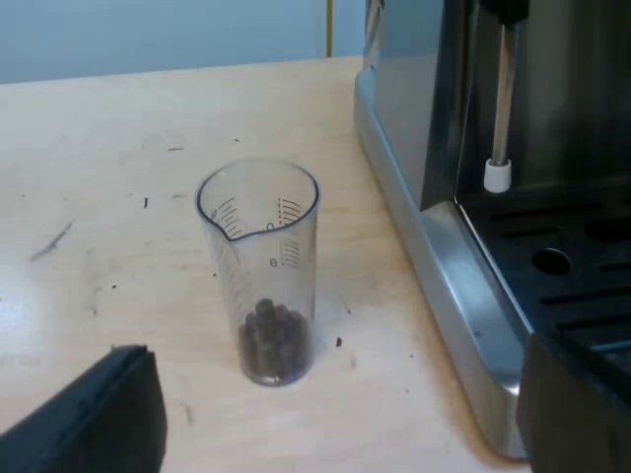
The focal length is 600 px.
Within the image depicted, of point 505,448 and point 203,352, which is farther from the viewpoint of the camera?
point 203,352

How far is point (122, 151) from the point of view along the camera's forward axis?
1.565ft

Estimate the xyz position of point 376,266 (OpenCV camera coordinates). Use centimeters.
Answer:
(3.4, 1.0, 37.9)

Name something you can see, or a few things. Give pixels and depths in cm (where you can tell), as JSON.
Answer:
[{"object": "clear measuring glass", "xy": [258, 271]}, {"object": "steam wand", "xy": [501, 100], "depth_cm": 27.8}]

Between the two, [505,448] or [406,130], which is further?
[406,130]

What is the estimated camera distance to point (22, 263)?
0.384m

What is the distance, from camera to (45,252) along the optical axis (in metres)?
0.391

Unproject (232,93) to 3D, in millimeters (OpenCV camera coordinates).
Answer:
(-83, -144, 544)

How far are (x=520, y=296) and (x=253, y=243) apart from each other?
0.131 metres

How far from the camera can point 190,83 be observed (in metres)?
0.558

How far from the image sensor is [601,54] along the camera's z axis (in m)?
0.296

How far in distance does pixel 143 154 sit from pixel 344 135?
16.1 centimetres

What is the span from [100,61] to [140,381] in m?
0.939

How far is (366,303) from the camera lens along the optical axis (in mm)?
357

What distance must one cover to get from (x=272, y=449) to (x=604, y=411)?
0.731 ft

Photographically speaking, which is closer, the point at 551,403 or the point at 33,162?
the point at 551,403

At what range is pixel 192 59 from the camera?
3.167 ft

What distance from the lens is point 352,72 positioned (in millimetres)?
571
